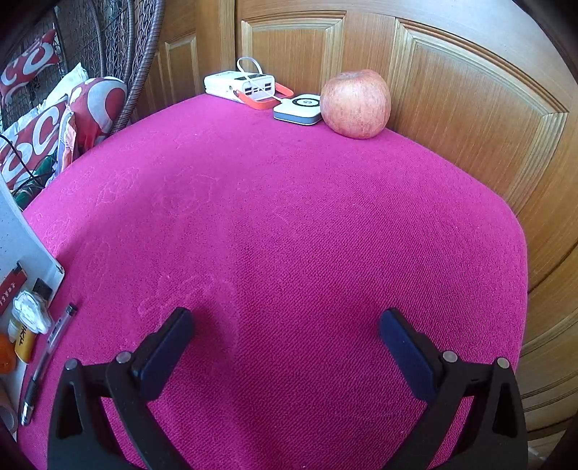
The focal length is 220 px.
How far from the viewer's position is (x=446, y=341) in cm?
9.9

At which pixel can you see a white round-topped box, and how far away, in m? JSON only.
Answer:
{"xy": [298, 109], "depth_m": 0.244}

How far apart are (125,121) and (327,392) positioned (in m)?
0.482

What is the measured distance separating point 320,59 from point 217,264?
33.3cm

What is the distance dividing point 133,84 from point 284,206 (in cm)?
41.0

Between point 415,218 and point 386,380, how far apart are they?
0.122 meters

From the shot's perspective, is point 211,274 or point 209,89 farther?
point 209,89

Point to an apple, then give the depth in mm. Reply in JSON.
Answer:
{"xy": [356, 105], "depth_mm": 186}

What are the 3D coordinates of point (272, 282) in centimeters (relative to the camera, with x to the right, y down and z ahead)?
(-0.8, 2.1, 12.5)

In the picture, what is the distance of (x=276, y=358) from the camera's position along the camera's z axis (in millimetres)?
100

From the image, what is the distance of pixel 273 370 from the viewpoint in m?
0.097

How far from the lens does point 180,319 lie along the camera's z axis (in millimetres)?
90

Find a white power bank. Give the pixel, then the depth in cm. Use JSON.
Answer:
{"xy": [242, 85], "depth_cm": 27.5}

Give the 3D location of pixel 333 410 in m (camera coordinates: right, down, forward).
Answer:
(0.023, 0.079, 0.084)

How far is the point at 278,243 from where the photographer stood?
5.53 inches

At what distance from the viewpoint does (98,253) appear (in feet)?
0.437

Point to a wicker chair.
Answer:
(119, 54)

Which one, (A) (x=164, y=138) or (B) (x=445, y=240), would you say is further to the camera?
(A) (x=164, y=138)

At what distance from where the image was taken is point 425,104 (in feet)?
0.653

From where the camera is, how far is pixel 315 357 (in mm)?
101

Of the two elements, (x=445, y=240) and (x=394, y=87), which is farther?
(x=394, y=87)
